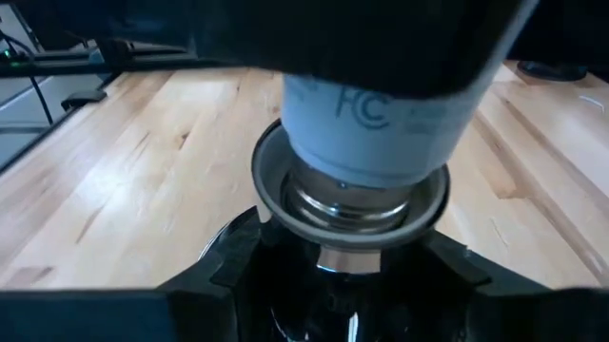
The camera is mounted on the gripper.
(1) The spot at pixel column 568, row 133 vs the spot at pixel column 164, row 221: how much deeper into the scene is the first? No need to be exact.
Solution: It's 6cm deeper.
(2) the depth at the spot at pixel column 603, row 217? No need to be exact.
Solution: Maybe 25cm.
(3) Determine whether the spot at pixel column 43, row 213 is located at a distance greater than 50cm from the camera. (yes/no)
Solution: no
